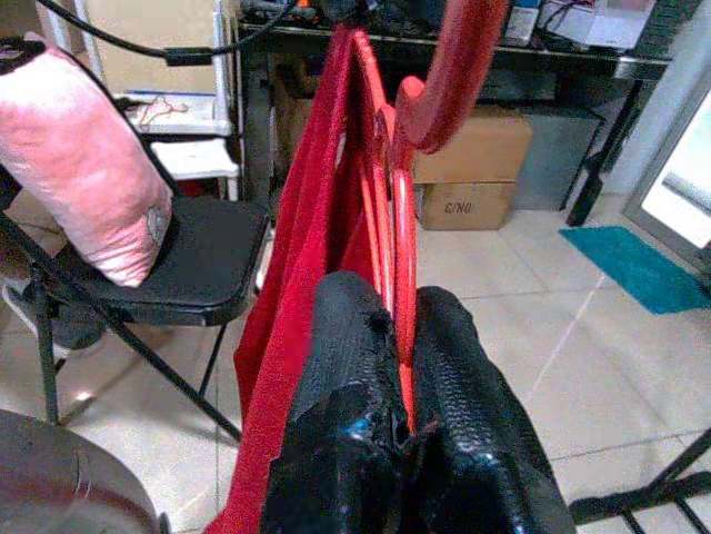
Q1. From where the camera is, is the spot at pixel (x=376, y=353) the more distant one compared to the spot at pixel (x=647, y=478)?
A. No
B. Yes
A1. A

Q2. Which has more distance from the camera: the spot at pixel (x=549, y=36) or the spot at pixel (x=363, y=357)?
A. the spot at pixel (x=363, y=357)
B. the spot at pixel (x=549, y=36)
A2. B

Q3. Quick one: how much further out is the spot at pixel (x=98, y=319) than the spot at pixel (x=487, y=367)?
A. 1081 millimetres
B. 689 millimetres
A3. B

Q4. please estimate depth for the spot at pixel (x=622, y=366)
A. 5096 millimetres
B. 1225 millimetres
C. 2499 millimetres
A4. B

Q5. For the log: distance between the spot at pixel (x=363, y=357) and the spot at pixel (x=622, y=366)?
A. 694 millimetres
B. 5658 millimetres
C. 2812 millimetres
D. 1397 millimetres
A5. D

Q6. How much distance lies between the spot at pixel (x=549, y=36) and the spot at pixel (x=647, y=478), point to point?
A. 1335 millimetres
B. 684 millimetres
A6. A

